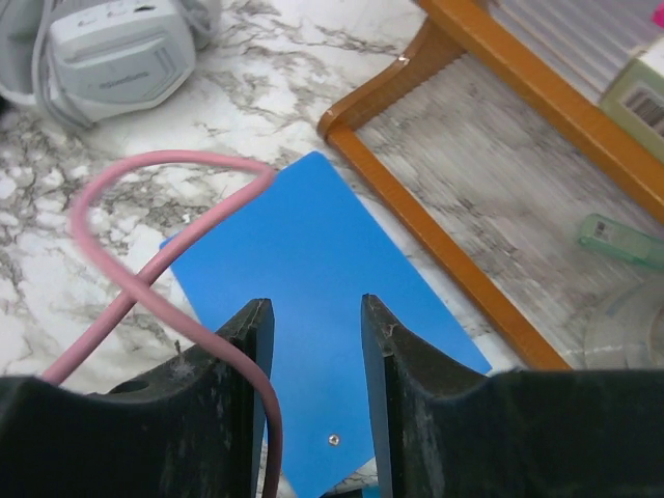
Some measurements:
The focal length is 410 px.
Q1. do i go right to grab the blue sheet at (305,248)?
(1) Yes
(2) No
A1. 2

Q2. How far is the blue sheet at (305,248) from me, looking through this camera?
(1) 0.331 meters
(2) 0.486 meters
A2. 1

